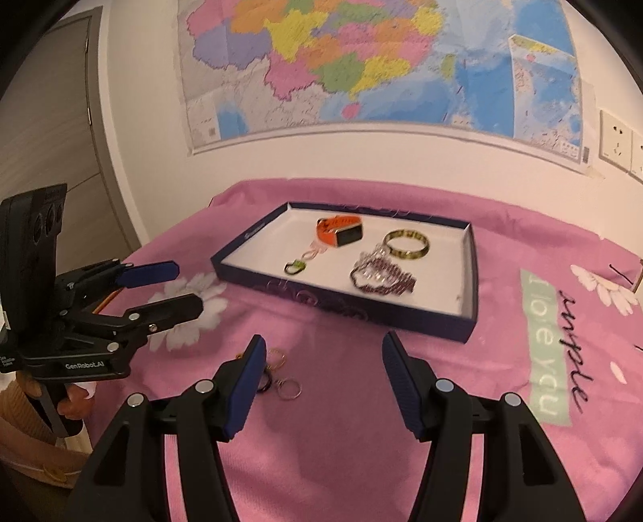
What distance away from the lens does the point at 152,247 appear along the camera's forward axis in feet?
1.379

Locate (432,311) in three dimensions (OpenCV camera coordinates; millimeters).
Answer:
(87, 27, 181)

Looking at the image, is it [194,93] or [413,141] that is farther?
[194,93]

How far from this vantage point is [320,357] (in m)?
0.199

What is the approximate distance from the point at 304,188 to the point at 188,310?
15.47 inches

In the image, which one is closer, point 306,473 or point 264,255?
point 306,473

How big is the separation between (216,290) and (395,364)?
252mm

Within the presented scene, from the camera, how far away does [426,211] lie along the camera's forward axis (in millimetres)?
379

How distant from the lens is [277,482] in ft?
0.384

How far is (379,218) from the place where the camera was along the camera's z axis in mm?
352

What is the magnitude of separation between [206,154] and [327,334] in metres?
0.634

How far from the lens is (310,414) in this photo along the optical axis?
15.9cm

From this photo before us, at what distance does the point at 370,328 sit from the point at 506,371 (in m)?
0.131

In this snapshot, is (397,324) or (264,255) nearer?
(397,324)

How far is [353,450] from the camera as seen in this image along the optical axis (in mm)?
133

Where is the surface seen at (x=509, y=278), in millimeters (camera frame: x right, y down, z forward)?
(222, 1, 232)

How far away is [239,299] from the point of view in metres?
0.269
